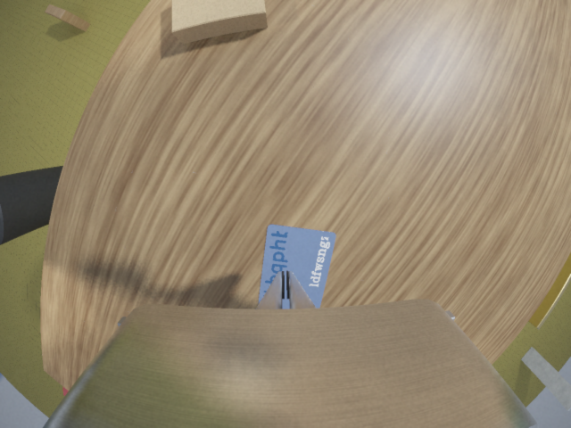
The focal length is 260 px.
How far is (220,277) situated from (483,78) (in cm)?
30.2

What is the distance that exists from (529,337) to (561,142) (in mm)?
2334

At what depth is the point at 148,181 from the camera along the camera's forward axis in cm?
18.8

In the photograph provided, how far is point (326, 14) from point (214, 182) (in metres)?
0.16

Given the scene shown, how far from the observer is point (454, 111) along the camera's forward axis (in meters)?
0.18

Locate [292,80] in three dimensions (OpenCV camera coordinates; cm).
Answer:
(0.5, -9.8, 17.2)

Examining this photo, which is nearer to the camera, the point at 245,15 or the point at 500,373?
the point at 245,15

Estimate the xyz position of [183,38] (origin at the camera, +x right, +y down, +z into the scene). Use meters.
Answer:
(-0.077, -0.132, 0.153)

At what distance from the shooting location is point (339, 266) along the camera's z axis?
0.21 metres

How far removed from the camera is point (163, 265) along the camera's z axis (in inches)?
8.11

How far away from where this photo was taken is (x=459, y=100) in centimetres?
17.4

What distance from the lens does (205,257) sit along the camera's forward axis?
204 millimetres

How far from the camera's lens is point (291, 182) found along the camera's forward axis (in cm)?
19.0

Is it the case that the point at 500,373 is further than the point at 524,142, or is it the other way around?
the point at 500,373

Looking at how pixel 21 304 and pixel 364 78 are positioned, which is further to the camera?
pixel 21 304

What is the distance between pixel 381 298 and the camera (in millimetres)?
216

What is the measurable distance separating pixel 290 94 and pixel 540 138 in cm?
28.1
